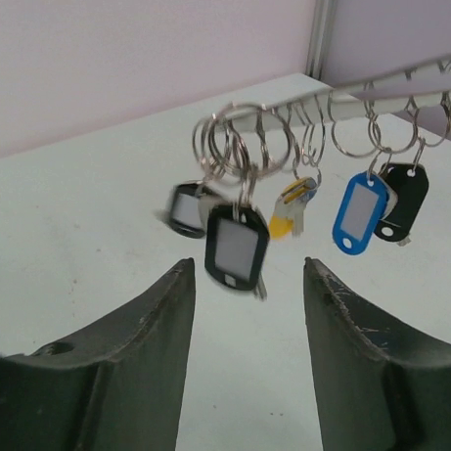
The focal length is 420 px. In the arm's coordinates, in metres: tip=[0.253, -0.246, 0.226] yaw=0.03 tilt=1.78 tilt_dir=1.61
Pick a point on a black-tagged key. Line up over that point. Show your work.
Black-tagged key: pixel (236, 247)
Going straight down, the gripper lands at: (249, 270)
Gap right in the image ~ -0.006 m
Gap up in the image ~ 0.002 m
Image right, in the arm's axes = (cos(yaw), sin(yaw)) = (cos(0.03), sin(0.03)) = (1.000, 0.030)
Image up, in the arm's axes = (-sin(yaw), cos(yaw)) = (-0.030, 1.000)
Move = gap right * image right + gap up * image up = -0.006 * (1.000, 0.030) + 0.002 * (-0.030, 1.000) = (-0.006, 0.002) m
Goal = tip + move = (0.253, -0.246) + (-0.006, 0.002) = (0.247, -0.244) m
Distance to move = sqrt((-0.006)**2 + 0.002**2) = 0.006 m
Lined up already (within 0.02 m)? 0.006 < 0.02, so yes
